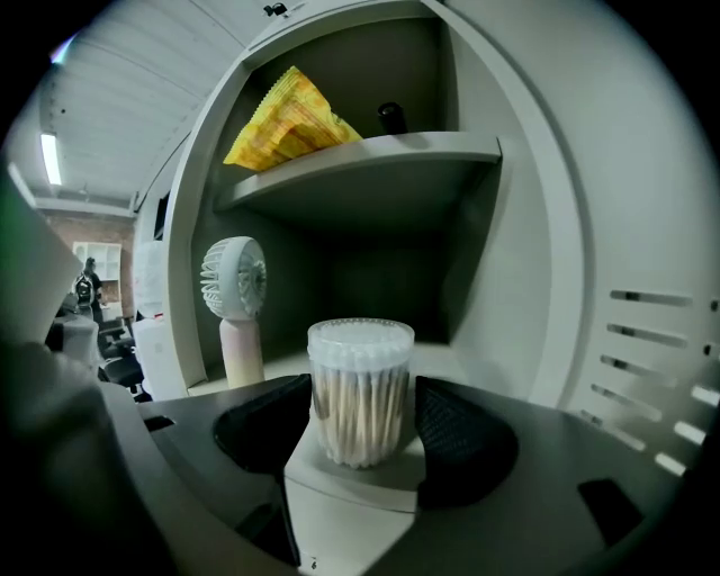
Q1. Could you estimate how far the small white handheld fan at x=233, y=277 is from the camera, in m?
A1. The depth is 0.088 m.

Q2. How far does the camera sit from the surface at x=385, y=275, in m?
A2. Close to 0.463 m.

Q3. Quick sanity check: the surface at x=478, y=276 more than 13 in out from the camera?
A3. No

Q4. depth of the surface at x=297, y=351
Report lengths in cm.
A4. I'd estimate 24.3 cm.

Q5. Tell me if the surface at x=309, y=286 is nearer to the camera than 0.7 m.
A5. Yes

